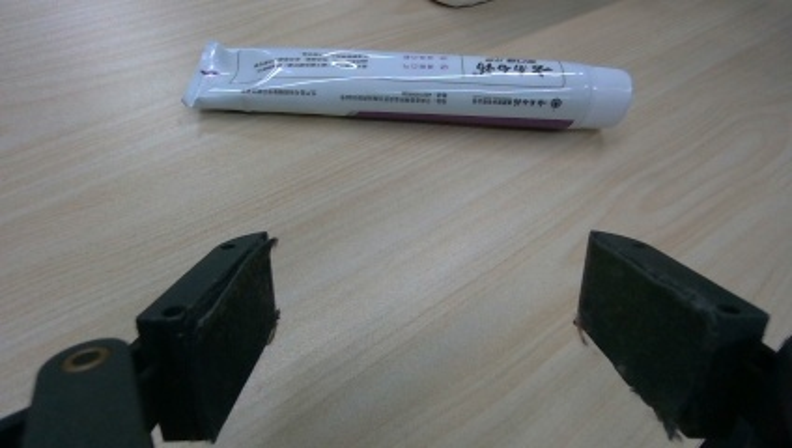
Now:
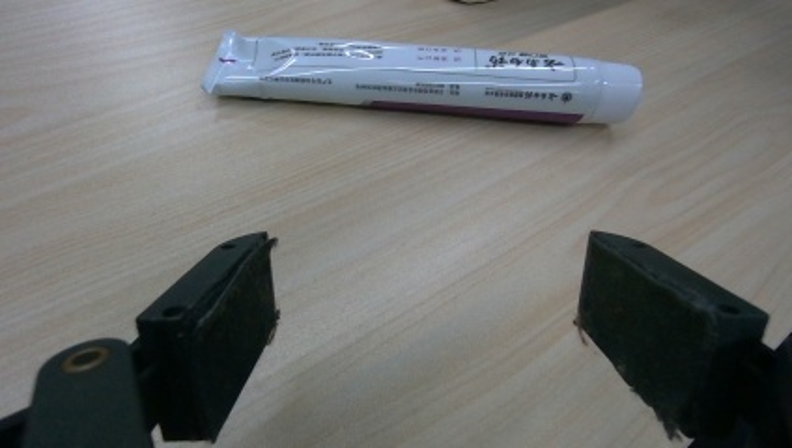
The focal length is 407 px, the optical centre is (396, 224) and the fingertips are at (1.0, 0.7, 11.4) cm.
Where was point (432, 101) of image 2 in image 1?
[419, 110]
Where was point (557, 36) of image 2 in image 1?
[546, 38]
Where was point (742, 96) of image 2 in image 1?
[733, 96]
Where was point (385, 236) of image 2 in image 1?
[374, 251]
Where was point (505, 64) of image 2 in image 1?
[492, 71]
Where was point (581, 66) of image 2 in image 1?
[570, 71]
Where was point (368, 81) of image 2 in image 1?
[354, 91]
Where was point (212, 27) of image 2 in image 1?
[194, 37]
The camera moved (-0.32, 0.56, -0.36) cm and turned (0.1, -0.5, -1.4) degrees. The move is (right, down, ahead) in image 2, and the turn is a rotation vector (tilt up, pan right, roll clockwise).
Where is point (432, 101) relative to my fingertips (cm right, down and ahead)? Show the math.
Match in image 1: (419, 110)
Lens distortion: small
Corrected for the turn = (419, 110) rotated by (-0.1, 0.5, 1.4) degrees = (425, 111)
Disparity in y = 111 - 101 = 10 px
Pixels from centre = 111 - 224 = -113 px
Depth = (focal length * move down - pixels from centre * move ahead) / disparity = (407 * 0.56 - (-113) * (-0.36)) / 10 = (227.92 - 40.68) / 10 = 187.24 / 10 = 18.7 cm
Right of the camera = (x - centre x) * depth / focal length = (432 - 396) * 18.7 / 407 = 1.7 cm
Down from the camera = (y - centre y) * depth / focal length = (101 - 224) * 18.7 / 407 = -5.7 cm
Offset = (right, down, depth) - fingertips = (1.7, -5.7, 18.7) - (1.0, 0.7, 11.4) = (0.7, -6.4, 7.3) cm
Would closing now pinch that exact spot? no
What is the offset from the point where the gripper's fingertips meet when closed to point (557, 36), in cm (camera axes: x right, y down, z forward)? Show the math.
Match in image 1: (546, 38)
Lens distortion: small
Corrected for the turn = (546, 38) rotated by (-0.1, 0.5, 1.4) degrees = (554, 42)
Disparity in y = 42 - 36 = 6 px, too small to triangulate
Depth by eye ~ 25.3 cm
Right of the camera = (x - centre x) * depth / focal length = (557 - 396) * 25.3 / 407 = 10.0 cm
Down from the camera = (y - centre y) * depth / focal length = (36 - 224) * 25.3 / 407 = -11.7 cm
Offset = (right, down, depth) - fingertips = (10.0, -11.7, 25.3) - (1.0, 0.7, 11.4) = (9.0, -12.4, 13.9) cm
Would closing now pinch that exact spot? no
